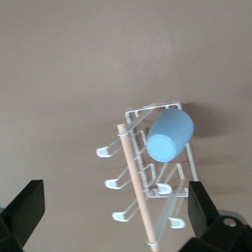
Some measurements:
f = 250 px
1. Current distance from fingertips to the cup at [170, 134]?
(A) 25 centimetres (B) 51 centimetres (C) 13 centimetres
A
